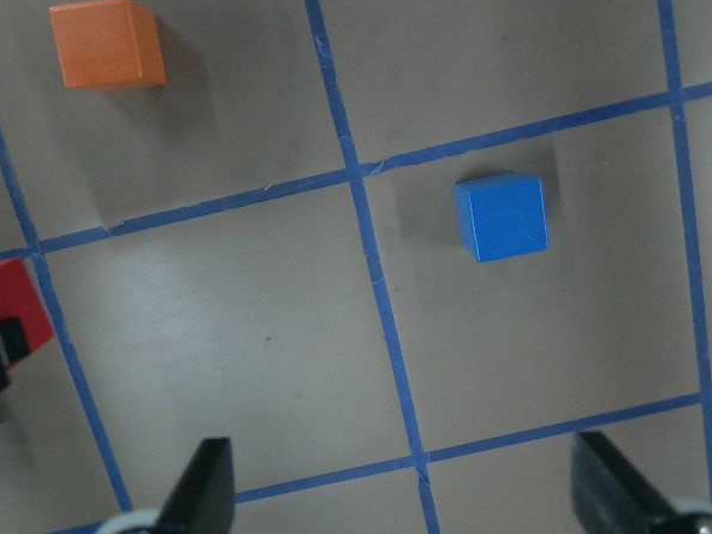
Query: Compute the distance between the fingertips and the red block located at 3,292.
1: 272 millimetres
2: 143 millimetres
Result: 1
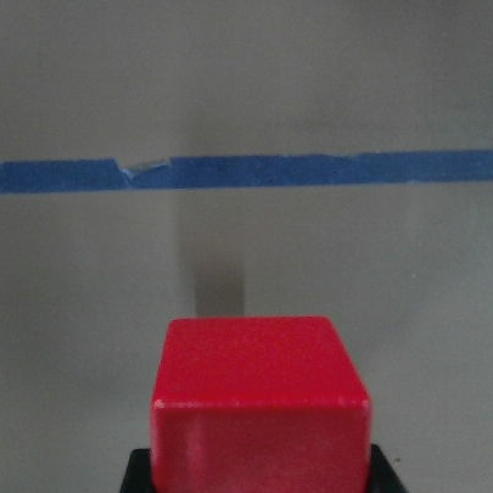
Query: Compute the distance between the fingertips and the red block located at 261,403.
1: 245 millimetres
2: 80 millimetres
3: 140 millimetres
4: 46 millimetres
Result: 4
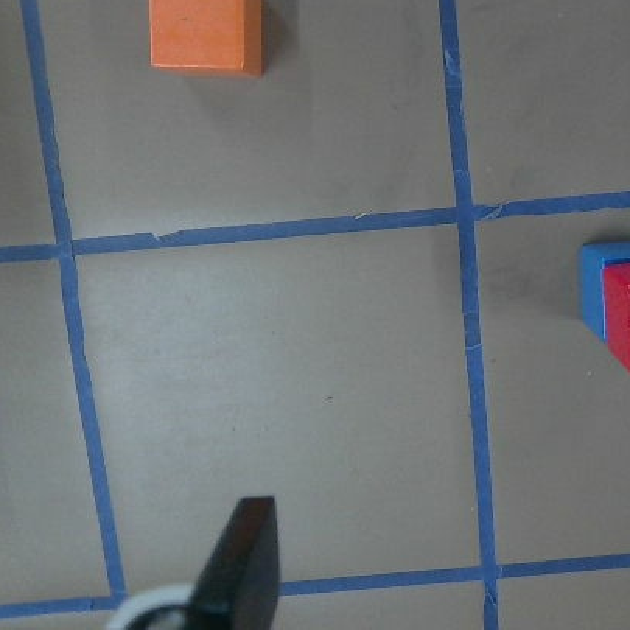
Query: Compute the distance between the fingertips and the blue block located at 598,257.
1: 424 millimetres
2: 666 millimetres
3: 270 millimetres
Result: 3
